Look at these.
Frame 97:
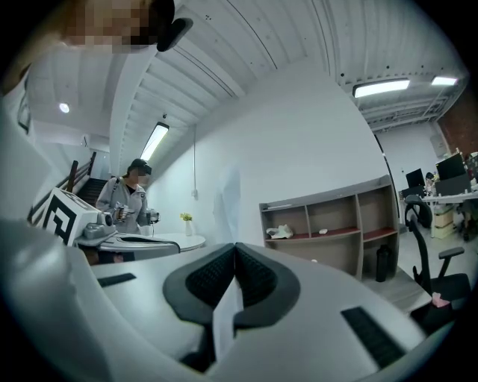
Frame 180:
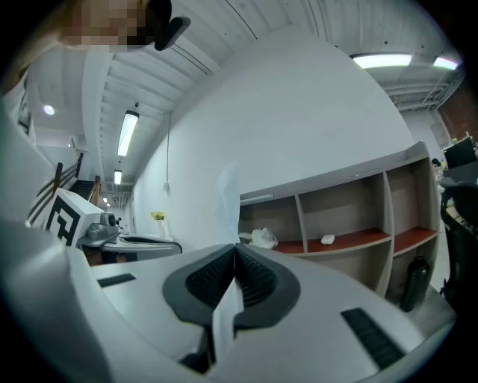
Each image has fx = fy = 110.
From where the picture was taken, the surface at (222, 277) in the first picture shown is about 8.3 centimetres away.
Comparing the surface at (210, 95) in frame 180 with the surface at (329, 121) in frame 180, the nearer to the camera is the surface at (329, 121) in frame 180.
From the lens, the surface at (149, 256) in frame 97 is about 10.4 centimetres away.
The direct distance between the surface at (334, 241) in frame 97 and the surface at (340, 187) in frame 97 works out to 37.2 centimetres.
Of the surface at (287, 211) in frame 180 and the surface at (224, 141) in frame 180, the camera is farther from the surface at (224, 141) in frame 180.
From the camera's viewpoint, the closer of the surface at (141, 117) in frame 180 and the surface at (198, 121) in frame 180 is the surface at (198, 121) in frame 180.
